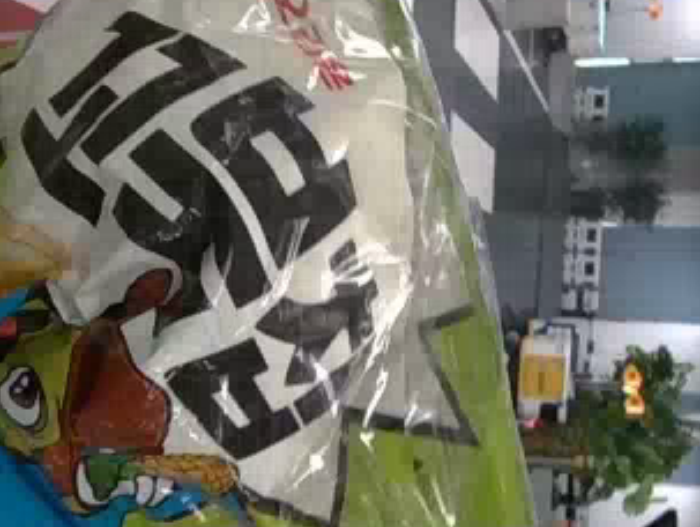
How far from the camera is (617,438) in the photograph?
7115 millimetres

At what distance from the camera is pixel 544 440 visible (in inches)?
281.88

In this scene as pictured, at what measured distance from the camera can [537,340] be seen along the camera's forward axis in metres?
7.218

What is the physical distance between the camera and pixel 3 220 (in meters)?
0.164

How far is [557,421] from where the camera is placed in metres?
7.246

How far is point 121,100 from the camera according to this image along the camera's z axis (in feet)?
0.547

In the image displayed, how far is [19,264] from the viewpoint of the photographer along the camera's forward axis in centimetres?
16.1

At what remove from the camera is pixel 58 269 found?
160 millimetres
